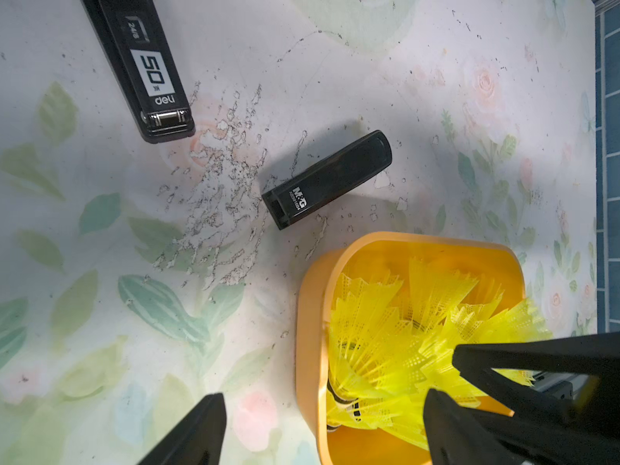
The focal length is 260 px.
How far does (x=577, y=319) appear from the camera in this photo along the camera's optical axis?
47.5cm

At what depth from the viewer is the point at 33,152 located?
153 mm

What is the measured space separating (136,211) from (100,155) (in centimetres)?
3.5

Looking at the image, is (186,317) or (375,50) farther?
(375,50)

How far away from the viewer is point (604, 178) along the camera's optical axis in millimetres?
547

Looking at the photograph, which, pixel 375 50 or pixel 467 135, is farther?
pixel 467 135

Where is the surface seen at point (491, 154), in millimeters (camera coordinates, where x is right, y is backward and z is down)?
(253, -354, -101)

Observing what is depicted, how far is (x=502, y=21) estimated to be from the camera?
38.3 cm

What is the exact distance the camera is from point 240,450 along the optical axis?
0.617 feet

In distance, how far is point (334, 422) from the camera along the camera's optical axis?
182mm

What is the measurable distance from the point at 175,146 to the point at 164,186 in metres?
0.03

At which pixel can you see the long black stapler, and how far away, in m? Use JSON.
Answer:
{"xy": [138, 68], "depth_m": 0.145}

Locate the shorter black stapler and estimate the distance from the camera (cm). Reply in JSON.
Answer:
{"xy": [327, 179], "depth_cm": 18.8}

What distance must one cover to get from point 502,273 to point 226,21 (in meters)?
0.33

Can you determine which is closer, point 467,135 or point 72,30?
point 72,30

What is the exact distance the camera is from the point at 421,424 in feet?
0.58

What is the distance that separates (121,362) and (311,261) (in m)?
0.14

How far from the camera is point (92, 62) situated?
16.7 centimetres

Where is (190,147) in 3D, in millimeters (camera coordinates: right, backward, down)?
(-81, -187, -54)
